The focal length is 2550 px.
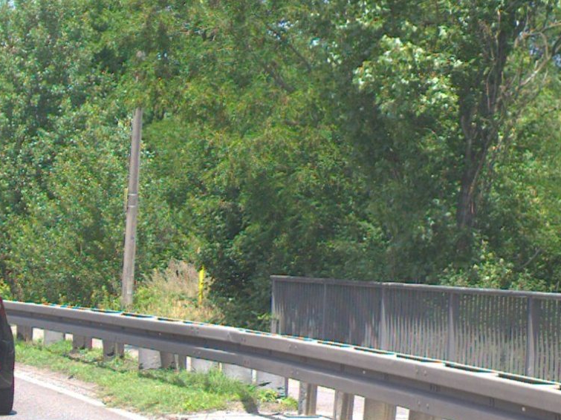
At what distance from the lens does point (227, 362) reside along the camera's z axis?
2425cm

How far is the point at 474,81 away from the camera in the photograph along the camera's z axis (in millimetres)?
27123

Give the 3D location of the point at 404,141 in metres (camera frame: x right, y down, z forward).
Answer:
(1.40, -0.77, 28.99)

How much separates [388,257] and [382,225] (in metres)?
1.73

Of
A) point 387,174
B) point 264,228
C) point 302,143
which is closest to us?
point 387,174

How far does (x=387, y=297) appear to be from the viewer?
28.9 m

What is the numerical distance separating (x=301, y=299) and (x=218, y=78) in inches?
123

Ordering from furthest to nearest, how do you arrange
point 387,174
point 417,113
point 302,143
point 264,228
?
point 264,228 > point 302,143 > point 387,174 > point 417,113

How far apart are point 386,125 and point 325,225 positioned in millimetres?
5095

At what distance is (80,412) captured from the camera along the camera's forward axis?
2230 cm

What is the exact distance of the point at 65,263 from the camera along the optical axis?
55.7m

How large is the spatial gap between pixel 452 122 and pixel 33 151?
3111cm

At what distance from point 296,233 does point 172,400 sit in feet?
48.5

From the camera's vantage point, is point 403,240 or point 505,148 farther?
point 403,240

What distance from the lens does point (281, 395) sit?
70.4 ft

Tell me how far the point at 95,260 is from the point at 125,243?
59.7 inches

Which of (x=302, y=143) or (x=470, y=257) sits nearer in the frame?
(x=470, y=257)

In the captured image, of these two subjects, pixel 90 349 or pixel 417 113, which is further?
pixel 90 349

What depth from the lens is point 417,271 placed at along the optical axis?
29.2m

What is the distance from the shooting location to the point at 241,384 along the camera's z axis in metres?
22.8

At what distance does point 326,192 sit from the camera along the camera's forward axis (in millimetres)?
34655

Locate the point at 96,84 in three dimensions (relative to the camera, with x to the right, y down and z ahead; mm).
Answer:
(-4335, -2953, 59976)

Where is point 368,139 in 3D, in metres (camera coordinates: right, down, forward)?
(1.01, -0.80, 29.36)
